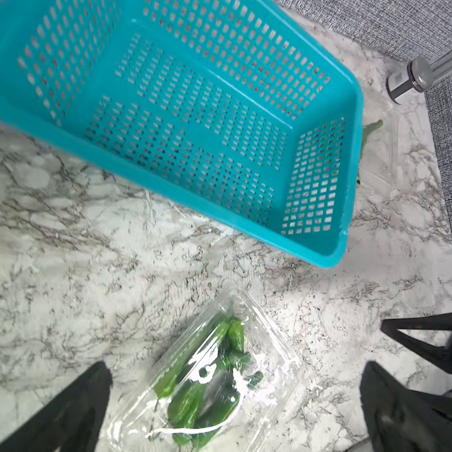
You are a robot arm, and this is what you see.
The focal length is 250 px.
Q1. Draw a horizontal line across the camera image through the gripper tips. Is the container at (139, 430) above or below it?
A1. Below.

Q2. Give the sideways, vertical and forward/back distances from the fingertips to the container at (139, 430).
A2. Left 92 millimeters, down 205 millimeters and forward 84 millimeters.

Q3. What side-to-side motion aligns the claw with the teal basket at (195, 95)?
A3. Left 45 millimeters.

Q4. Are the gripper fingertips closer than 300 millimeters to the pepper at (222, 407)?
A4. Yes.

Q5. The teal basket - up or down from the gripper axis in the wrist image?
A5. Up.

